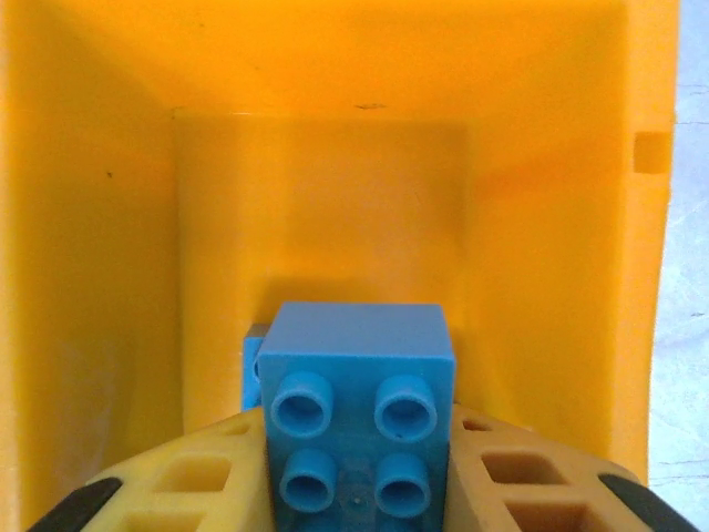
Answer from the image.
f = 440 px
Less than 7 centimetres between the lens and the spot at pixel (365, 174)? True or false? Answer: false
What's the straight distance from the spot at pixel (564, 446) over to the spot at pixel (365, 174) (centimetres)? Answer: 10.3 centimetres
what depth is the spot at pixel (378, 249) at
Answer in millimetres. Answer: 150 millimetres
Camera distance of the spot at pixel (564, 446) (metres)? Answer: 0.070 metres
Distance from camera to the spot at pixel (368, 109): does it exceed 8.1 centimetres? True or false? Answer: true
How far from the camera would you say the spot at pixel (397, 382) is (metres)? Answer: 0.065 metres
